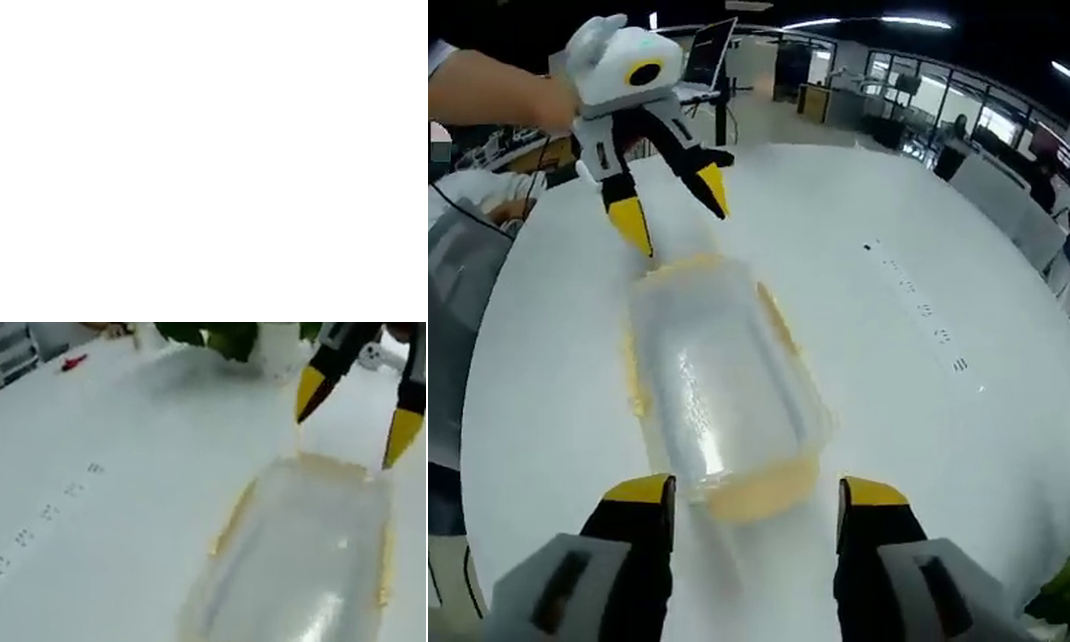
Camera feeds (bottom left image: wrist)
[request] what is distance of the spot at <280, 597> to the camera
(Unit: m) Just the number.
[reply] 0.237
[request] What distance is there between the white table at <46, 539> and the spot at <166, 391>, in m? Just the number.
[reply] 0.339
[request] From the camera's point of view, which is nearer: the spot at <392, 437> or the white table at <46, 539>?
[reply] spot at <392, 437>
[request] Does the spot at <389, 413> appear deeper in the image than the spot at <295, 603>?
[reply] Yes
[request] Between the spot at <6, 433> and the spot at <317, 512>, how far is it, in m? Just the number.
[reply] 0.545
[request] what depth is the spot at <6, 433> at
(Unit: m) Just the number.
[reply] 0.501
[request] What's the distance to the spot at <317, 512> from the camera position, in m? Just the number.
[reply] 0.304
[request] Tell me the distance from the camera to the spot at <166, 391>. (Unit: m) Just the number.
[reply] 0.542
